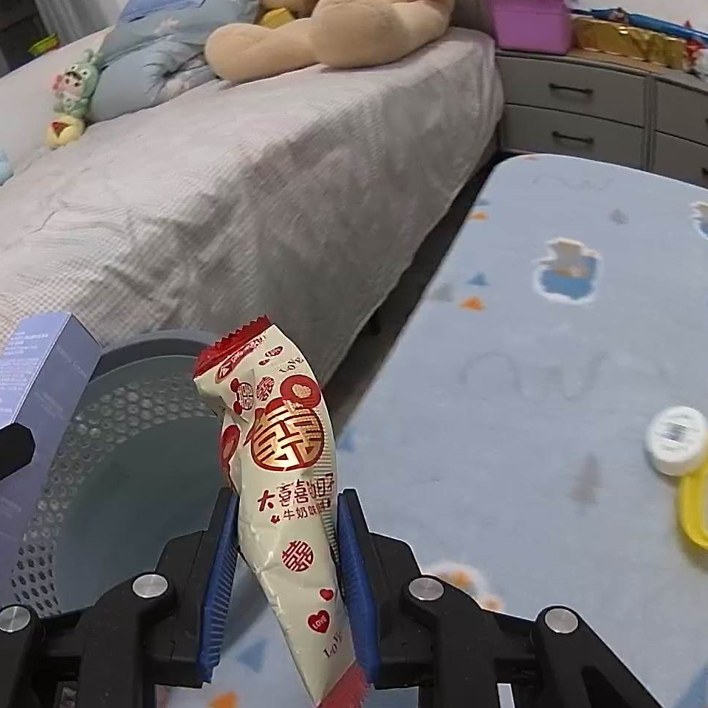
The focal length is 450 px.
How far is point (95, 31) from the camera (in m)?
1.489
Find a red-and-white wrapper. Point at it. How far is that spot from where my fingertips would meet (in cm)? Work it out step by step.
Where the fingertips would meet: at (292, 513), depth ~ 12.9 cm
Red-and-white wrapper: at (256, 378), depth ~ 13.0 cm
Forward = object depth - fingertip depth = 13.0 - 12.9 = 0.1 cm
Right of the fingertips ~ -1.0 cm
Down from the fingertips ~ -3.9 cm
Straight-line distance = sqrt(forward**2 + right**2 + down**2) = sqrt(0.1**2 + (-1.0)**2 + (-3.9)**2) = 4.0 cm
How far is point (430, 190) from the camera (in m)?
0.838
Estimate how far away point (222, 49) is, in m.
0.878
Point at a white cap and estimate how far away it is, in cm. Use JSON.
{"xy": [675, 435], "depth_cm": 17.7}
